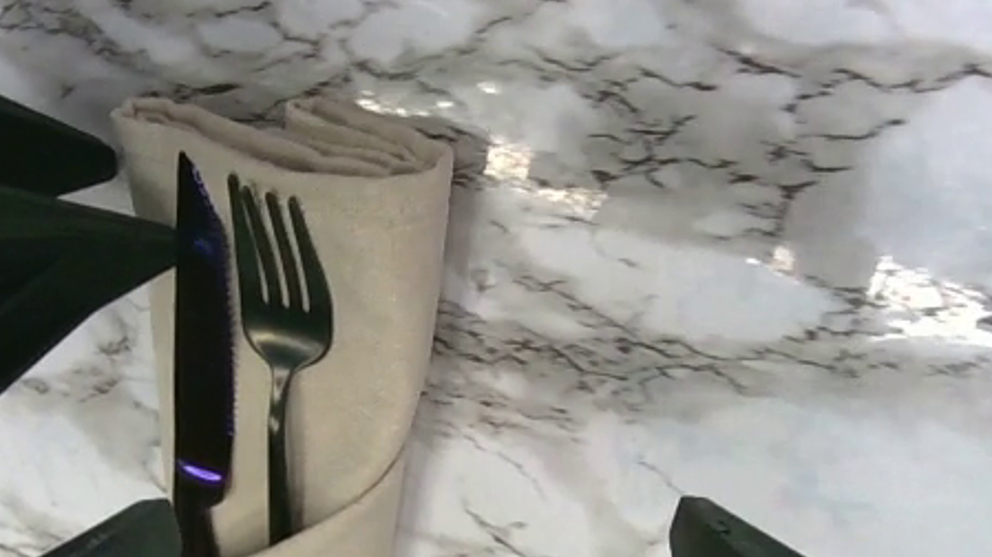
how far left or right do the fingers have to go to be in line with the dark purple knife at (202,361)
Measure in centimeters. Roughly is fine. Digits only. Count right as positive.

-7

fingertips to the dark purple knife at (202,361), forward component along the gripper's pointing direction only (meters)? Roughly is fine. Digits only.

0.09

